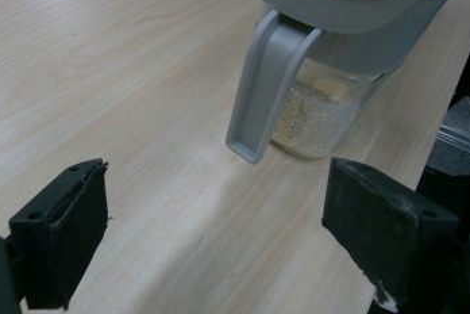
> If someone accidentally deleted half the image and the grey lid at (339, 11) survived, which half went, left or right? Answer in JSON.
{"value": "left"}
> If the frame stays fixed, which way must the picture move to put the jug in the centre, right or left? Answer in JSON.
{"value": "left"}
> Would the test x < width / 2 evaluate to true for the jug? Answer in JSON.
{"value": "no"}
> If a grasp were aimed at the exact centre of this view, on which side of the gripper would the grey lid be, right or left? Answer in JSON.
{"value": "right"}
